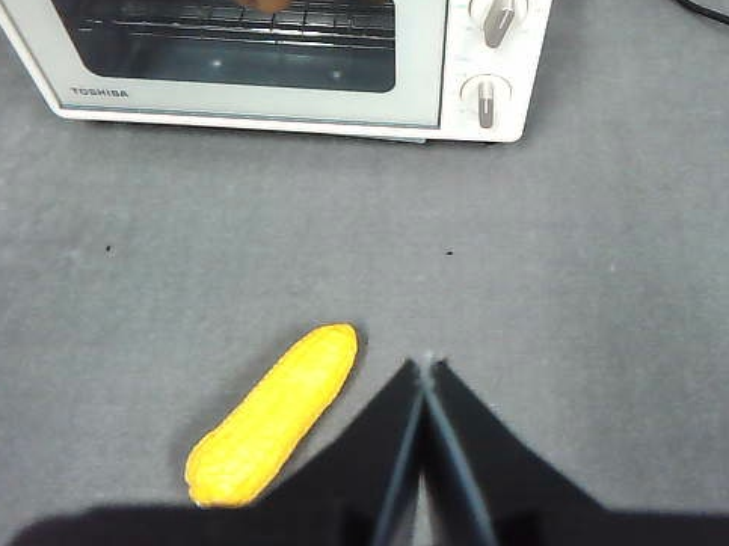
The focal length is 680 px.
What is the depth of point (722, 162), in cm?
57.0
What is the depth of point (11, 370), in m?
0.440
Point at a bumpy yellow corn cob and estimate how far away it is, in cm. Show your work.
Position in the image: (242, 456)
Edge pixels: (251, 392), (300, 440)
Size in the image = √((300 − 251)² + (440 − 392)²) = 69 px
True size ≈ 4.0 cm
Depth = focal length × true size / size in the image = 680 × 4.0 / 69 = 39.4 cm
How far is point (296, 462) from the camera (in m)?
0.417
